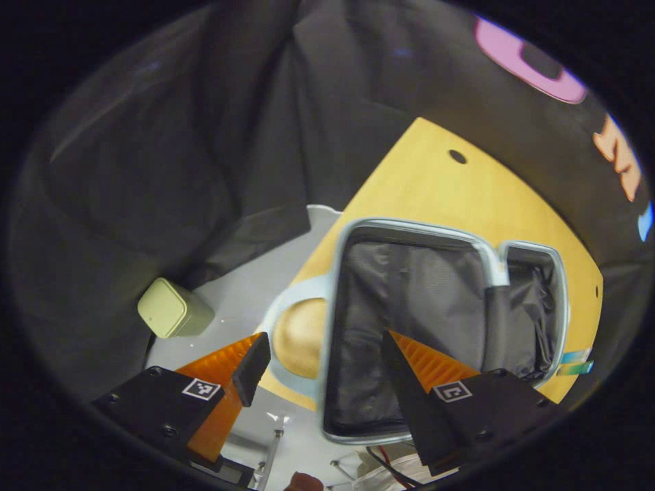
### what is distance of the suitcase located at 411,320 to the camera
[1] 10.7 cm
[2] 21.0 cm
[2]

### what is distance of the wooden table located at 438,184 to the camera
[1] 7.5 cm
[2] 12.7 cm
[3] 36.5 cm
[4] 21.5 cm
[3]

### what is distance of the pale green box located at 172,308 to the camera
[1] 54.5 cm
[2] 94.1 cm
[3] 162.4 cm
[4] 31.6 cm
[1]

### what is distance of the point at 359,196 to the camera
[1] 16.6 cm
[2] 32.2 cm
[2]

### what is distance of the point at 297,202 to the camera
[1] 170.2 cm
[2] 90.8 cm
[2]

